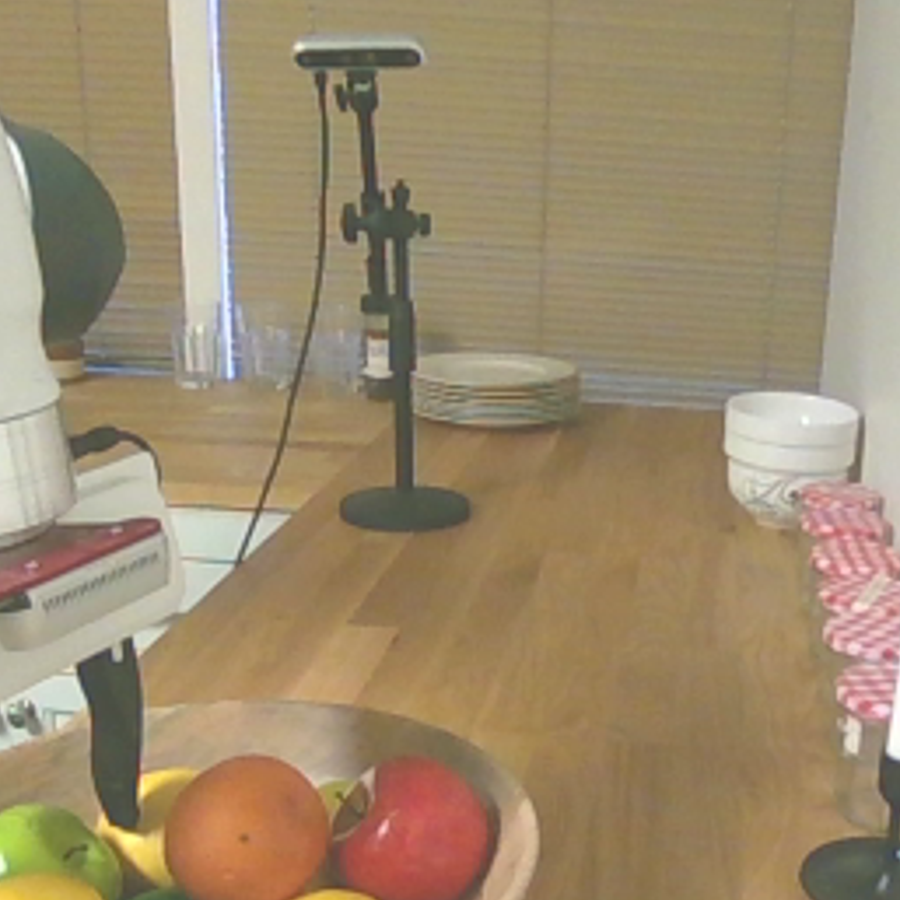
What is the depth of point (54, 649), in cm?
60.7
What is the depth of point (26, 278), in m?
0.542
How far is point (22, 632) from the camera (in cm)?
59.1
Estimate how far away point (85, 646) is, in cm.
62.6
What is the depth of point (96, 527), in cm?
62.3
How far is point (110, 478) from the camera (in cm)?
62.5
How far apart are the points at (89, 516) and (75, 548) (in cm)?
1.5
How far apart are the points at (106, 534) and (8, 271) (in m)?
0.139
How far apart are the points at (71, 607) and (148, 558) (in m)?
0.048
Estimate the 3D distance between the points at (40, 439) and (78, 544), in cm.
7.3
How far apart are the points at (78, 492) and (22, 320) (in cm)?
9.1
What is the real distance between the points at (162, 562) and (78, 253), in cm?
14.7
